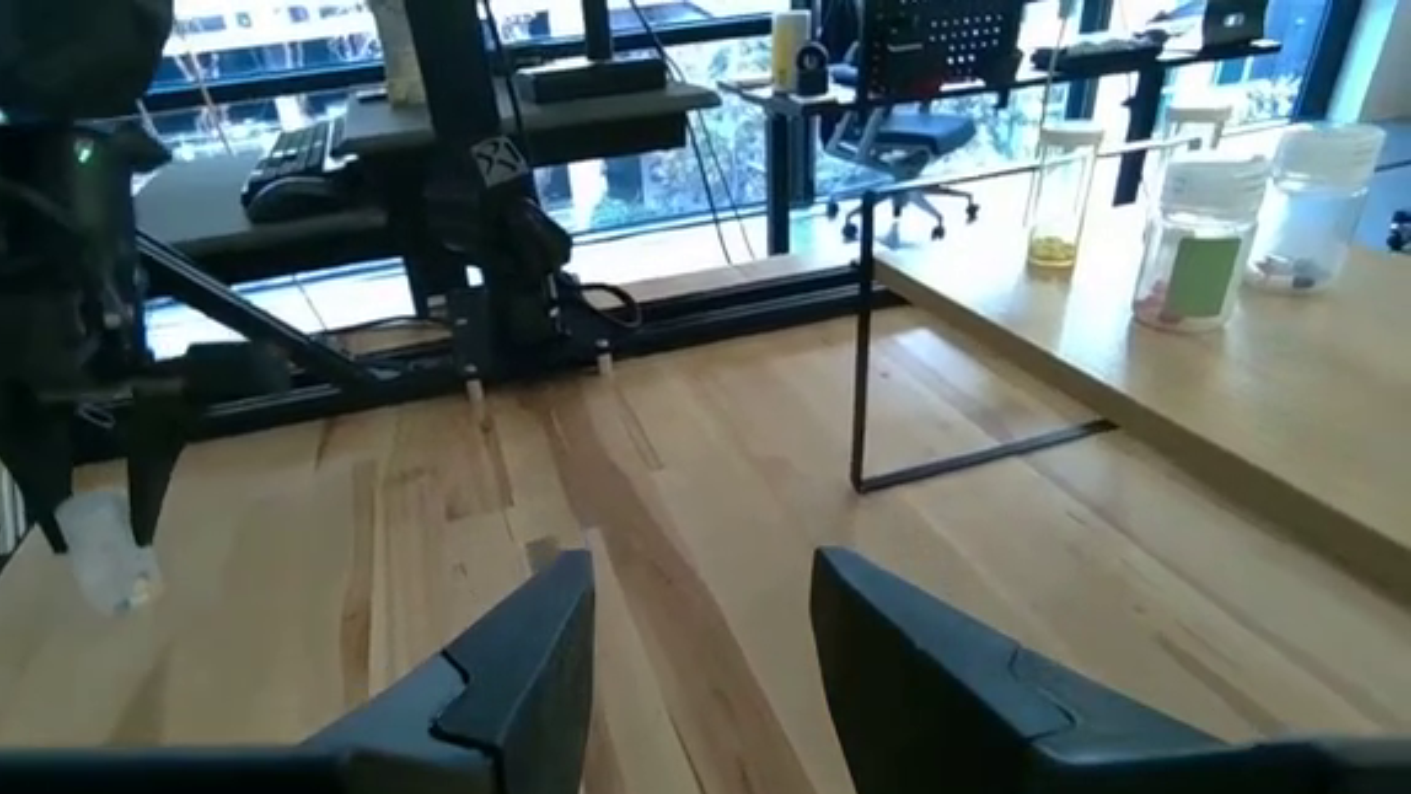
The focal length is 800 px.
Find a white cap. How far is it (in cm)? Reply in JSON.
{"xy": [1218, 180], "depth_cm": 28.0}
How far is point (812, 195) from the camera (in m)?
3.50
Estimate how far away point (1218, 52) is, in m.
2.39
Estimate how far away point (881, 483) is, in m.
0.49
